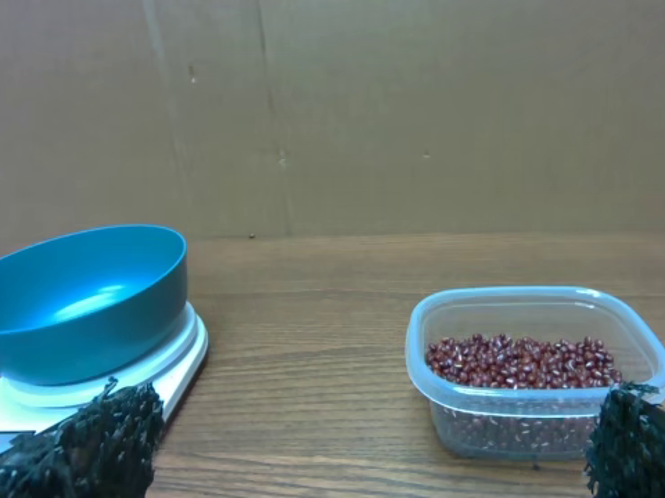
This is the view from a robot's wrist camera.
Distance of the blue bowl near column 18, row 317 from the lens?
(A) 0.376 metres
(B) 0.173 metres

A

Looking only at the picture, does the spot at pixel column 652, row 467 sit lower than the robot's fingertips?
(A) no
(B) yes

B

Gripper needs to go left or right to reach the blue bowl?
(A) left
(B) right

A

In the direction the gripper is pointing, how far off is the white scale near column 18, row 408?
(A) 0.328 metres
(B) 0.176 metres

B

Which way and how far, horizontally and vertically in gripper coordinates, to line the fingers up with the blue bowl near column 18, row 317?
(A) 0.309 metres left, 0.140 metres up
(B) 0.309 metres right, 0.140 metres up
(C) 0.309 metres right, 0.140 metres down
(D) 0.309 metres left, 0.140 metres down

D

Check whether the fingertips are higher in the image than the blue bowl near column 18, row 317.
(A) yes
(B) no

B

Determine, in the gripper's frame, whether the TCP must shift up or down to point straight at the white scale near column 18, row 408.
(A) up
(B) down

B

